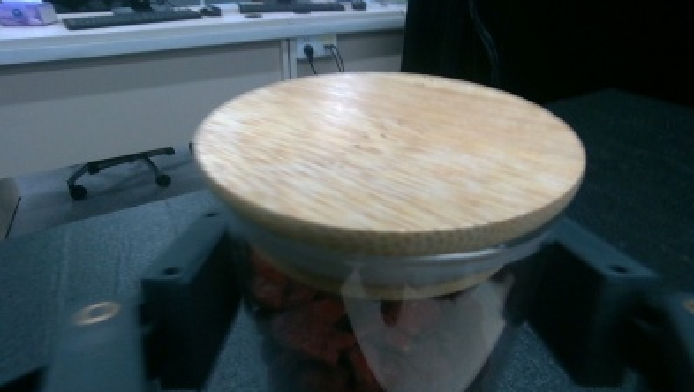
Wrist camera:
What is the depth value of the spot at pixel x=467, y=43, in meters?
1.313 m
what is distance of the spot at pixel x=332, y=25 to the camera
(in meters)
1.513 m
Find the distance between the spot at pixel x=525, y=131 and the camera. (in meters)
0.084 m
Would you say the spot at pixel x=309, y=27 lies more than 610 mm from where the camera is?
Yes
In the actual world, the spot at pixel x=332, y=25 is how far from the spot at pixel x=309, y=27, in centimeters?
9.7 cm
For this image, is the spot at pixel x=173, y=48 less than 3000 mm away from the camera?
Yes
